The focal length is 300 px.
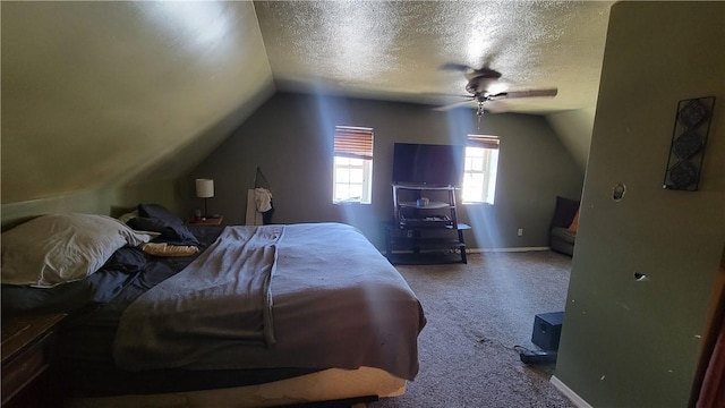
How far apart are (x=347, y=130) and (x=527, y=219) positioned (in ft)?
10.8

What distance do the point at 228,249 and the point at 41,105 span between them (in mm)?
1286

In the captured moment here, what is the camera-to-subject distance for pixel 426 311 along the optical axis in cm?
273

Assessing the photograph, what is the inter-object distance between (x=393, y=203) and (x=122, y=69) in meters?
3.38

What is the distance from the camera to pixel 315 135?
13.2ft

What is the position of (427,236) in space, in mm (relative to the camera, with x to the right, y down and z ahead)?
(992, 492, 4500)

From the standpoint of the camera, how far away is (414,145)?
4.18 meters

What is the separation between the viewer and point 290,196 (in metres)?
4.09

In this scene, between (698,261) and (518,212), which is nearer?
(698,261)

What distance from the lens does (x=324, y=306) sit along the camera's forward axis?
149cm

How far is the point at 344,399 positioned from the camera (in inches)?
63.1

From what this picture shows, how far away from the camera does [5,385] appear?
41.8 inches

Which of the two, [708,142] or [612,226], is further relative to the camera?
[612,226]

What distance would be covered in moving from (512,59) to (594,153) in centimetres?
103

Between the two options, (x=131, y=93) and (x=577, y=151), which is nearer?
(x=131, y=93)

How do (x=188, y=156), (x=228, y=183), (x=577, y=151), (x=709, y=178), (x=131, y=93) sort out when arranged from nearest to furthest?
(x=709, y=178) → (x=131, y=93) → (x=188, y=156) → (x=228, y=183) → (x=577, y=151)

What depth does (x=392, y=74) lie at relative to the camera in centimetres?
278

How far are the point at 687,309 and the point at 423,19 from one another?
1.88m

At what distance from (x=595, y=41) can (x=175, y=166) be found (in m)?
3.78

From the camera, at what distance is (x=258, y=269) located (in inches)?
71.7

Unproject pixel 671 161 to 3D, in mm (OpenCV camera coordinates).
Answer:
(1383, -190, 1323)

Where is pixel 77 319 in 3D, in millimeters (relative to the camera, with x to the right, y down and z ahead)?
(-1290, 521, 1338)

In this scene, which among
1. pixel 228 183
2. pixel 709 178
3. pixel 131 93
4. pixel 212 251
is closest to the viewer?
pixel 709 178
